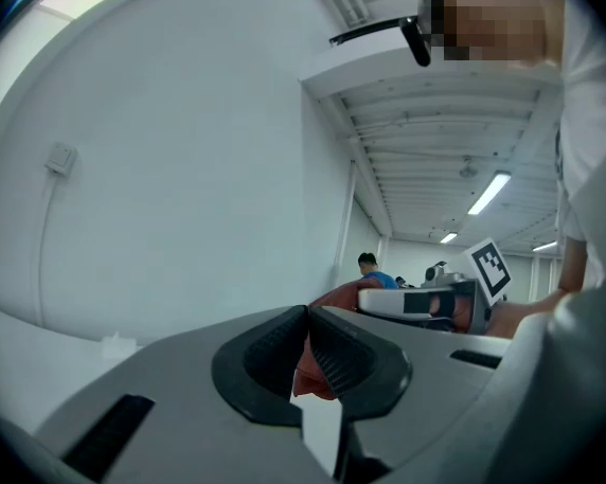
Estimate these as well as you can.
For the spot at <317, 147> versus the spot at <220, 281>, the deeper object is the spot at <317, 147>.
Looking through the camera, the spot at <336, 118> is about 1187 mm away.
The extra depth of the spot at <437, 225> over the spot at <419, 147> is 1688 mm.
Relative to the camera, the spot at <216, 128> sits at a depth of 520 mm.
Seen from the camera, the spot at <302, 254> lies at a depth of 1136 mm.
